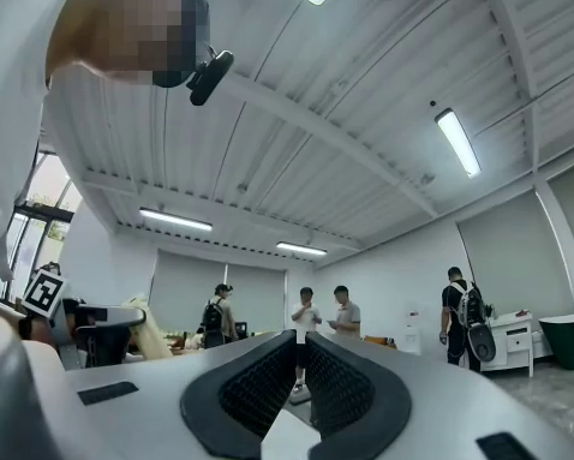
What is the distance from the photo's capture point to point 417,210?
111.31 inches

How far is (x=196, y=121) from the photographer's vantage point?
161.3cm

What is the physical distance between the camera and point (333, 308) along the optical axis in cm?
444.2

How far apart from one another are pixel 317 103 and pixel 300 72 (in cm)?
32.1

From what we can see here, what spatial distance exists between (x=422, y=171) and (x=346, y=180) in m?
1.062

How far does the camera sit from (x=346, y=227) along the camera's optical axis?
11.439 ft

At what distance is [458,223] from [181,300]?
5.849 m

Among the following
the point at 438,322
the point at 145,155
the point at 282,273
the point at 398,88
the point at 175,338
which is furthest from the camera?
the point at 282,273

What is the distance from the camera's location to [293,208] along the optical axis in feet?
9.735

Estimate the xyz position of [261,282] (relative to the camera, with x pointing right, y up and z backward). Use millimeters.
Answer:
(-698, -1399, -4697)

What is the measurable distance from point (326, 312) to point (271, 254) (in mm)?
2201

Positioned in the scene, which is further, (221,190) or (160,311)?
(160,311)

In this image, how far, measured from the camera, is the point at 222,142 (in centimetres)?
185.4

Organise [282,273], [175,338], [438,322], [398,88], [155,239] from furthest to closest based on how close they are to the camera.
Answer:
1. [282,273]
2. [155,239]
3. [175,338]
4. [438,322]
5. [398,88]

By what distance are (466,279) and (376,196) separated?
204.8 centimetres

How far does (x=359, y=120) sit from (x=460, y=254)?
107.33 inches

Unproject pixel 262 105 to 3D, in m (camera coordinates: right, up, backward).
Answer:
(-0.214, 1.016, -1.329)

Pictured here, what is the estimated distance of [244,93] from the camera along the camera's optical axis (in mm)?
1239

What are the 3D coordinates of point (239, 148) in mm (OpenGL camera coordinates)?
(-537, 913, -1935)

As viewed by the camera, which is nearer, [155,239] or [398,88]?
[398,88]

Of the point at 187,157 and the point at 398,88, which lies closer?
the point at 398,88

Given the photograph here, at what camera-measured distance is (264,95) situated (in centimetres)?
128.5

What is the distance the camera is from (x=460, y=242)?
2304 millimetres
